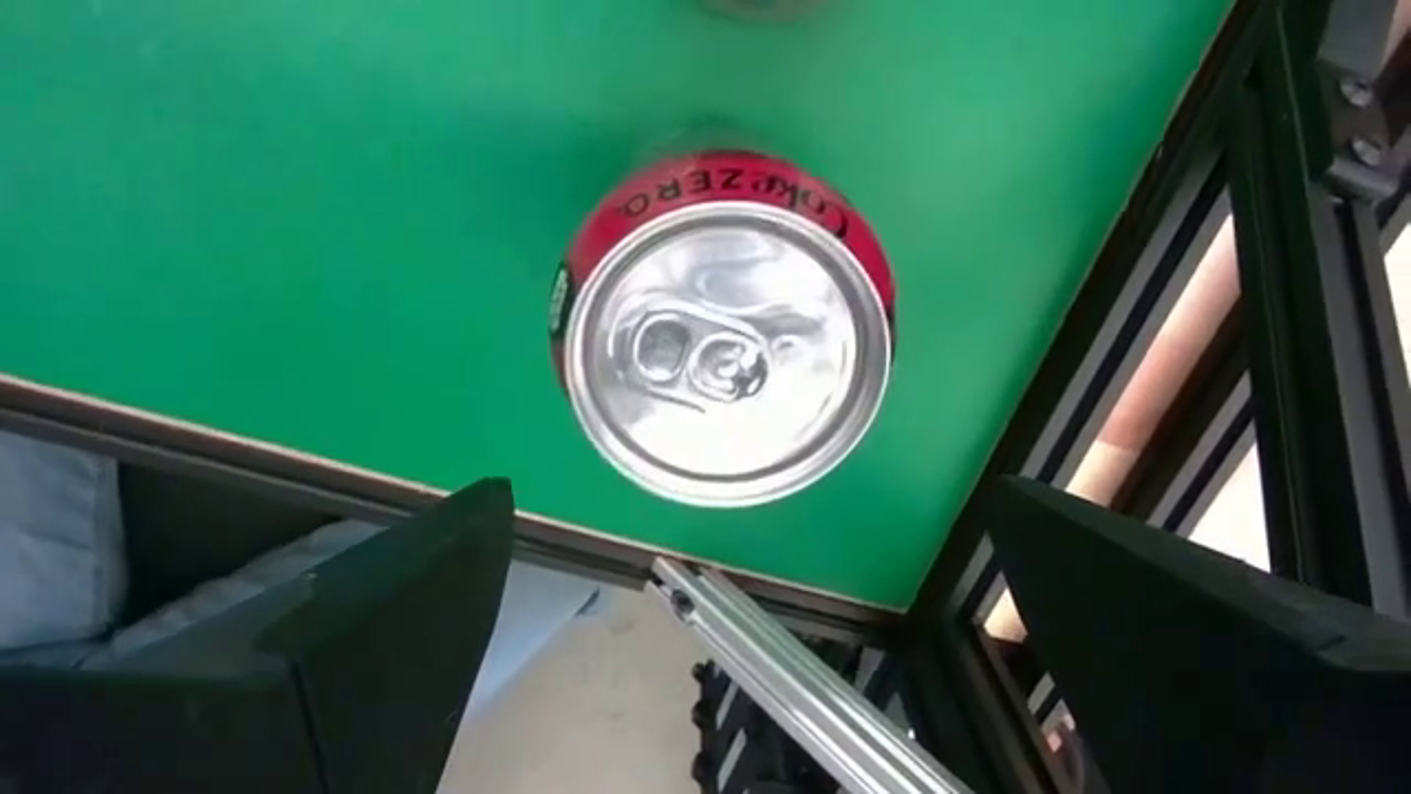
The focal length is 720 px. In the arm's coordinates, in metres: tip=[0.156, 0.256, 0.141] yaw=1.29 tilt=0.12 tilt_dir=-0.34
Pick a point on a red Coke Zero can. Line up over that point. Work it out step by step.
Red Coke Zero can: pixel (724, 327)
Spot straight below the gripper: (759, 436)
Offset right in the image ≈ -0.007 m
Offset up in the image ≈ 0.020 m
Image right, in the arm's axes = (cos(yaw), sin(yaw)) = (cos(1.29), sin(1.29)) = (0.277, 0.961)
Image up, in the arm's axes = (-sin(yaw), cos(yaw)) = (-0.961, 0.277)
Move = offset right × image right + offset up × image up = -0.007 × (0.277, 0.961) + 0.020 × (-0.961, 0.277) = (-0.021, -0.001) m
Target = tip + move = (0.156, 0.256) + (-0.021, -0.001) = (0.135, 0.255) m
Length of the move = √((-0.021)² + (-0.001)²) = 0.021 m
Lined up already (within 0.02 m)? 0.021 ≥ 0.02, so no
